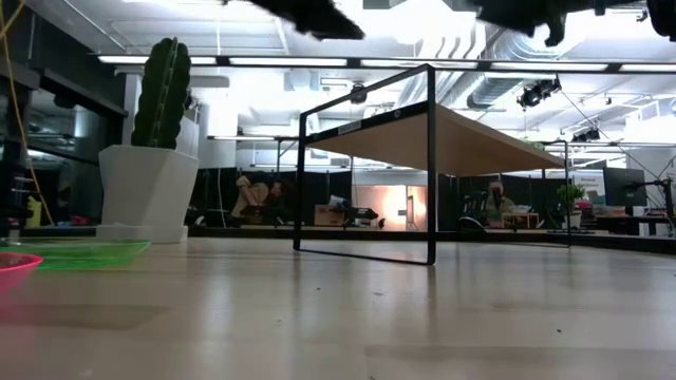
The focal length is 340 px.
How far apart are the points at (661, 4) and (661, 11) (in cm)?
0.7
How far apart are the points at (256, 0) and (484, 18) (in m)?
0.316
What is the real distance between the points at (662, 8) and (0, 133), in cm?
75.6
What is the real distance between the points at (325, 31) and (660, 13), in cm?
37.9
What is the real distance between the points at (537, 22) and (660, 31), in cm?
12.7
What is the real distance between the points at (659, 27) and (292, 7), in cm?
41.4
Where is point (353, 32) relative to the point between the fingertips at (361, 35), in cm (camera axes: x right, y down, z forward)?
-1.2, -0.1, -0.7
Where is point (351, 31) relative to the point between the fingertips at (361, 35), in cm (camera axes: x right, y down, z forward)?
-1.5, -0.3, -0.7
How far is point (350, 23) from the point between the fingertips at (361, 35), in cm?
2.3
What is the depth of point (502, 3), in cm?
40.3
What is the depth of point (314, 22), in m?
0.470
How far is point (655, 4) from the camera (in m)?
0.374
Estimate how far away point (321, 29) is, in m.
0.474
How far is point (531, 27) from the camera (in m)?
0.442
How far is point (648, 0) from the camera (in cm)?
38.6
